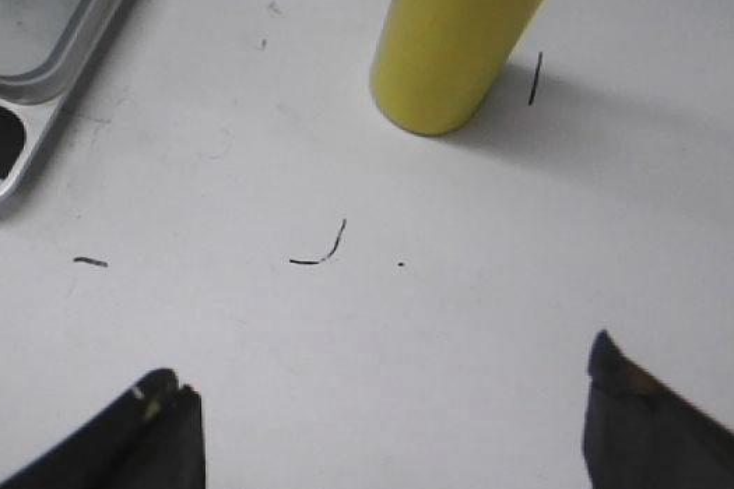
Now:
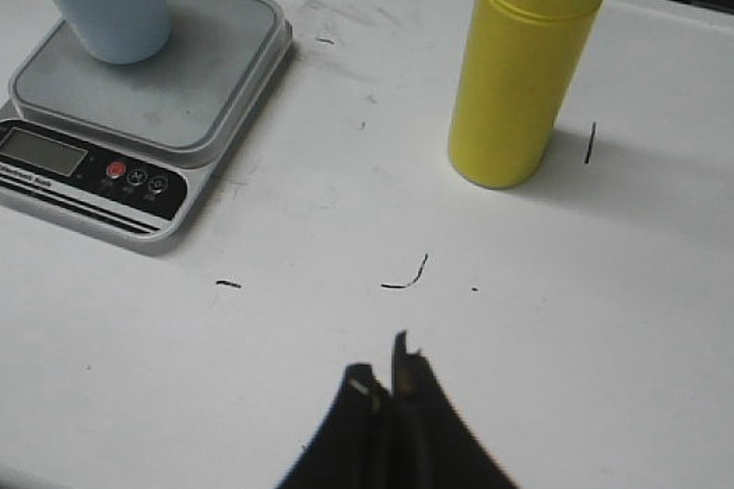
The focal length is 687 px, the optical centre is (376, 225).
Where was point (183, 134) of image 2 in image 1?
[16, 57]
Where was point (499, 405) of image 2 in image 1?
[428, 407]
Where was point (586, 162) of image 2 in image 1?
[530, 103]
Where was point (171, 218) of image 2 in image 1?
[4, 176]
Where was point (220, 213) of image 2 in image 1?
[75, 162]
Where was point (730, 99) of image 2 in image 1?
[689, 28]
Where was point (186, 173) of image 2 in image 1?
[23, 111]
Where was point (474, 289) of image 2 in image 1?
[400, 264]
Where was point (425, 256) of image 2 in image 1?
[343, 222]
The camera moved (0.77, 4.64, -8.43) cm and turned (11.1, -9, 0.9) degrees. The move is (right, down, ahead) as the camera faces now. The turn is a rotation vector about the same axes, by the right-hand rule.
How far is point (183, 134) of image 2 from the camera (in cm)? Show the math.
Match in image 1: (16, 57)
Lens distortion: small
Corrected for the turn = (16, 57) rotated by (-11.1, 9, -0.9) degrees = (150, 204)
Parallax in y = 204 − 134 = 70 px
Pixels from centre = 204 − 225 = -21 px
Depth = (focal length × move down − pixels from centre × move ahead) / parallax = (687 × 4.64 − (-21) × (-8.43)) / 70 = (3187.68 − 177.03) / 70 = 3010.65 / 70 = 43.0 cm
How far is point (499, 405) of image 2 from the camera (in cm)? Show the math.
Match in image 1: (428, 407)
Lens distortion: small
Corrected for the turn = (428, 407) rotated by (-11.1, 9, -0.9) degrees = (552, 565)
Parallax in y = 565 − 405 = 160 px
Pixels from centre = 565 − 225 = 340 px
Depth = (focal length × move down − pixels from centre × move ahead) / parallax = (687 × 4.64 − 340 × (-8.43)) / 160 = (3187.68 − (-2866.2)) / 160 = 6053.88 / 160 = 37.8 cm
